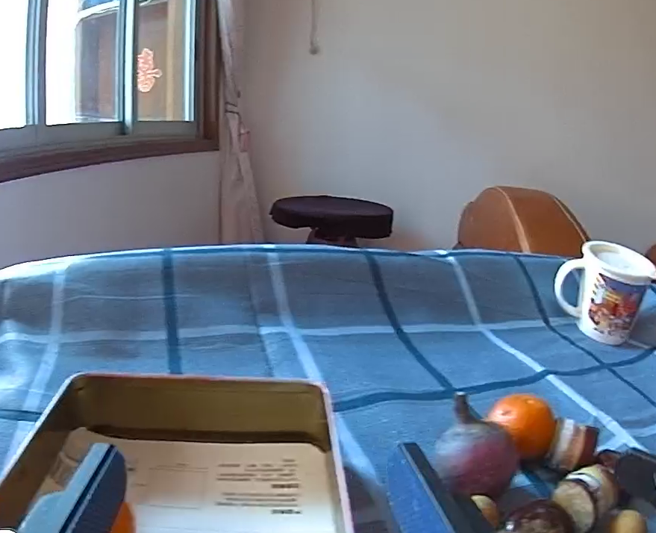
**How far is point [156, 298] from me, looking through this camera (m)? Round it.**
roughly 0.38 m

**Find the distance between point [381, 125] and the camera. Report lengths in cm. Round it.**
roughly 246 cm

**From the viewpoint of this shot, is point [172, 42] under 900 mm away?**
no

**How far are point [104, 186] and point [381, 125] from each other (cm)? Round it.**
roughly 155 cm

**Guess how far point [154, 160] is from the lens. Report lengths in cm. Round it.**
roughly 180 cm

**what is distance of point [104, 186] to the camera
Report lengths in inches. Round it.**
roughly 58 in

